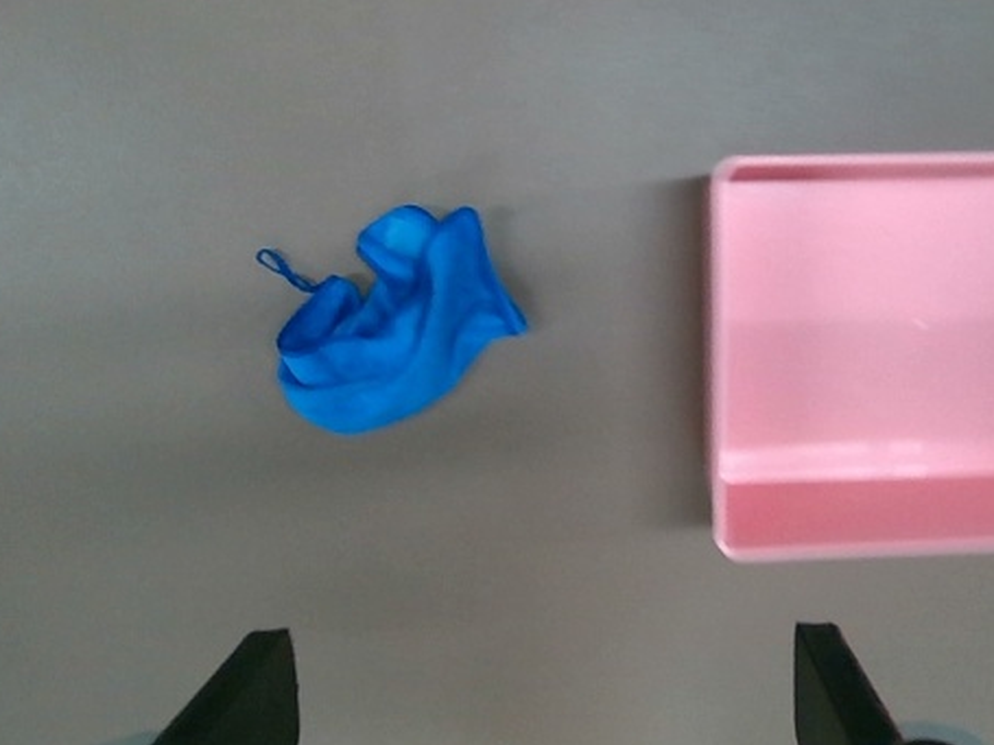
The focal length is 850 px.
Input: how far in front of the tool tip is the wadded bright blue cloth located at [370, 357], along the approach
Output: 0.409 metres
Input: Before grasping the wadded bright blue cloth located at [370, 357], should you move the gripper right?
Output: No
